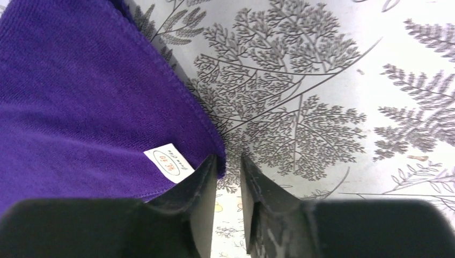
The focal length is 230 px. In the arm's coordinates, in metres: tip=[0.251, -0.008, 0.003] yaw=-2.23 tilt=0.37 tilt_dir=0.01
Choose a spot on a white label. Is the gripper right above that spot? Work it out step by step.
White label: pixel (174, 166)
Going straight down, the gripper lands at: (230, 154)
Offset right in the picture ≈ -0.038 m
Offset up in the picture ≈ -0.012 m
Picture right, in the arm's axes = (cos(yaw), sin(yaw)) = (cos(-2.23), sin(-2.23)) = (-0.612, -0.790)
Picture up, in the arm's axes = (-sin(yaw), cos(yaw)) = (0.790, -0.612)
Move = offset right * picture right + offset up * picture up = -0.038 * (-0.612, -0.790) + (-0.012) * (0.790, -0.612) = (0.014, 0.037) m
New position = tip + move = (0.251, -0.008) + (0.014, 0.037) = (0.265, 0.029) m
Distance to move = sqrt(0.014^2 + 0.037^2) = 0.040 m
Lined up (within 0.02 m)? 0.040 >= 0.02, so no
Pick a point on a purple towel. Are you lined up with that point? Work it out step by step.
Purple towel: pixel (98, 104)
Going straight down, the gripper lands at: (230, 154)
Offset right in the picture ≈ -0.085 m
Offset up in the picture ≈ 0.030 m
Picture right, in the arm's axes = (cos(yaw), sin(yaw)) = (cos(-2.23), sin(-2.23)) = (-0.612, -0.790)
Picture up, in the arm's axes = (-sin(yaw), cos(yaw)) = (0.790, -0.612)
Move = offset right * picture right + offset up * picture up = -0.085 * (-0.612, -0.790) + 0.030 * (0.790, -0.612) = (0.076, 0.049) m
New position = tip + move = (0.251, -0.008) + (0.076, 0.049) = (0.327, 0.041) m
Distance to move = sqrt(0.076^2 + 0.049^2) = 0.090 m
Lined up (within 0.02 m)? 0.090 >= 0.02, so no
